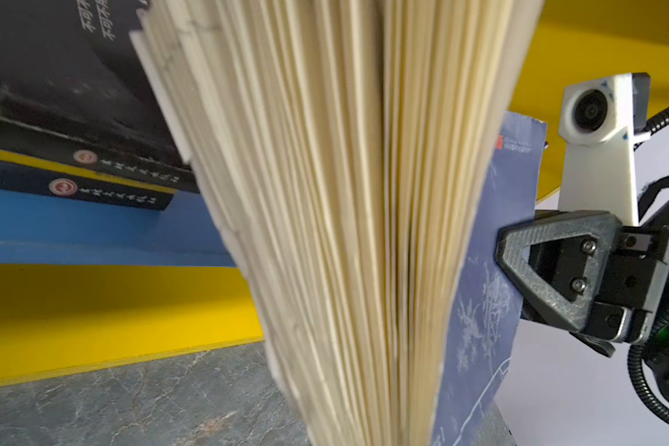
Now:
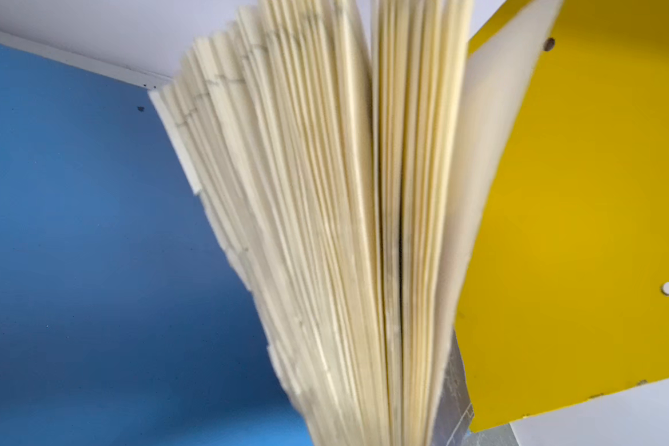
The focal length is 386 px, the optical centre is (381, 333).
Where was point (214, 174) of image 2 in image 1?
moved
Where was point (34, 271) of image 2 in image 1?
hidden
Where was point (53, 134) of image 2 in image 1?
hidden
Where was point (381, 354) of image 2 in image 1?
moved
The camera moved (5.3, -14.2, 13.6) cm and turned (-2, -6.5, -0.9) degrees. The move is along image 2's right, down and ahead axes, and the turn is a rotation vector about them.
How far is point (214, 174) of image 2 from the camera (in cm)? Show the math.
Same point in image 1: it moved, so can't triangulate
Estimated depth: about 7.7 cm
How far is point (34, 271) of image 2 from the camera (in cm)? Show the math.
Same point in image 1: hidden, so can't triangulate
Estimated depth: about 12.5 cm
